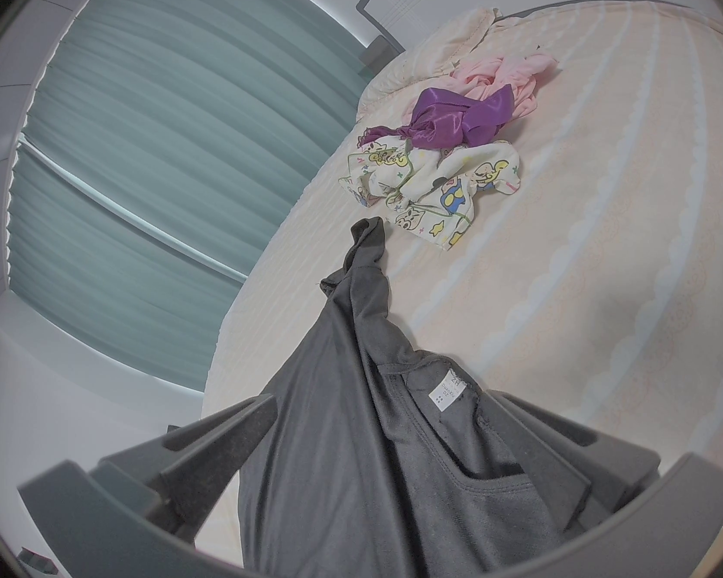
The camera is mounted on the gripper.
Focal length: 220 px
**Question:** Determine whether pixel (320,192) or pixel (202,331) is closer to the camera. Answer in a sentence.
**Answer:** In the comparison between pixel (320,192) and pixel (202,331), the closer to the camera is pixel (320,192).

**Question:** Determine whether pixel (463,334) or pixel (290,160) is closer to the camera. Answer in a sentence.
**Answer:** In the comparison between pixel (463,334) and pixel (290,160), the closer to the camera is pixel (463,334).

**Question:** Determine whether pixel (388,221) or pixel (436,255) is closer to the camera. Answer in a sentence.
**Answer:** In the comparison between pixel (388,221) and pixel (436,255), the closer to the camera is pixel (436,255).

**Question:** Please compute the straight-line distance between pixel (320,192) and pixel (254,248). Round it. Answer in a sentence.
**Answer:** Pixel (320,192) and pixel (254,248) are 94 centimeters apart.

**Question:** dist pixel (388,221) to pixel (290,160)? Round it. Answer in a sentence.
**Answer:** Pixel (388,221) and pixel (290,160) are 129 centimeters apart.

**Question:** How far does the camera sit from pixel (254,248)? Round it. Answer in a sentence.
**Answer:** The camera sees pixel (254,248) at a depth of 152 centimeters.

